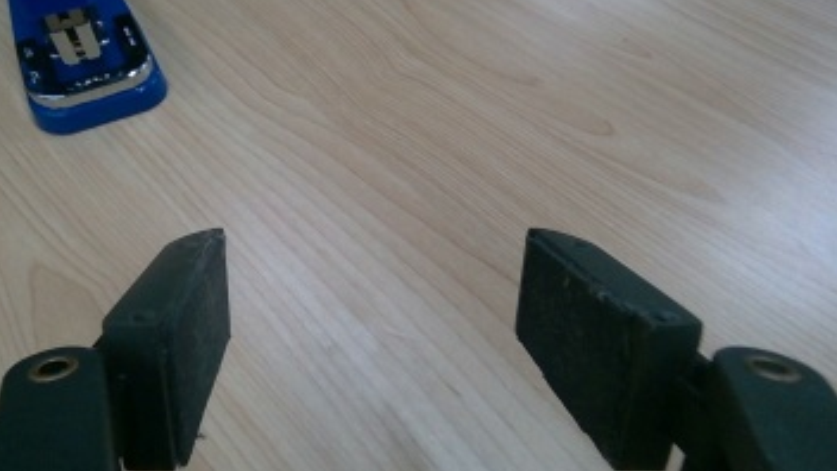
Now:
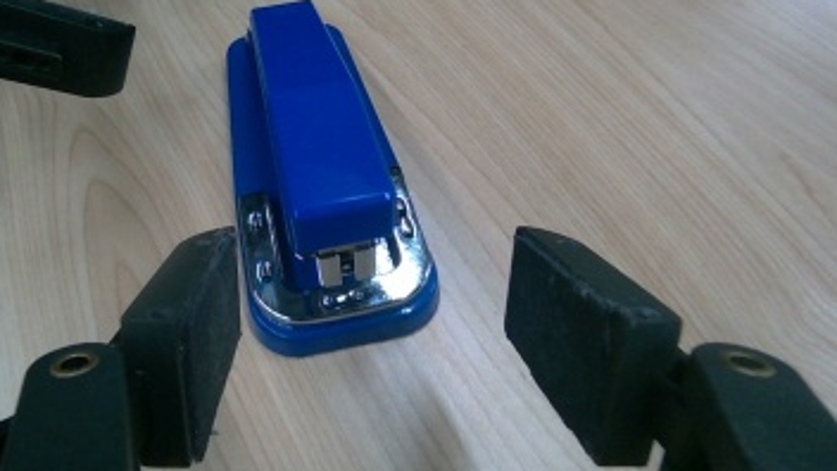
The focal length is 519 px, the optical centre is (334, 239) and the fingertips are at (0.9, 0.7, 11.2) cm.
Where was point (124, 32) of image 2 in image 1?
out of view
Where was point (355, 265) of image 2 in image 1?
[81, 40]
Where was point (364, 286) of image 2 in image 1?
[103, 71]
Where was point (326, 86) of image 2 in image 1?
out of view
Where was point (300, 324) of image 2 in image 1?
[66, 106]
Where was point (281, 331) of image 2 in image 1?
[52, 112]
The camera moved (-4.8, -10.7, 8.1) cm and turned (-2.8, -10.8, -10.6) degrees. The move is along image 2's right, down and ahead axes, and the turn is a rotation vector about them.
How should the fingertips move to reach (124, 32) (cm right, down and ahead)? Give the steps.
Match in image 1: out of view, so can't triangulate
Estimated depth ≈ 14.2 cm
Right of the camera = (x − centre x) × depth ÷ focal length = (124 − 334) × 14.2 ÷ 519 = -5.7 cm
Down from the camera = (y − centre y) × depth ÷ focal length = (32 − 239) × 14.2 ÷ 519 = -5.7 cm
Offset = (right, down, depth) − fingertips = (-5.7, -5.7, 14.2) − (0.9, 0.7, 11.2) = (-6.6, -6.4, 3.0) cm
Would closing now pinch that exact spot? no
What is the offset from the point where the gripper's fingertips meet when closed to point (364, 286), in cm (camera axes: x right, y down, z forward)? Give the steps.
Match in image 1: (103, 71)
Lens distortion: small
With the camera's turn undone = (103, 71) rotated by (2.8, 10.8, 10.6) degrees = (244, 24)
Disparity in y = 24 − 286 = -262 px
Pixels from centre = 24 − 239 = -215 px
Depth = (focal length × move down − pixels from centre × move ahead) ÷ disparity = (519 × (-10.7) − (-215) × 8.1) ÷ (-262) = (-5553.3 − (-1741.5)) ÷ (-262) = -3811.8 ÷ (-262) = 14.5 cm
Right of the camera = (x − centre x) × depth ÷ focal length = (364 − 334) × 14.5 ÷ 519 = 0.8 cm
Down from the camera = (y − centre y) × depth ÷ focal length = (286 − 239) × 14.5 ÷ 519 = 1.3 cm
Offset = (right, down, depth) − fingertips = (0.8, 1.3, 14.5) − (0.9, 0.7, 11.2) = (-0.1, 0.6, 3.3) cm
Would closing now pinch that exact spot? no
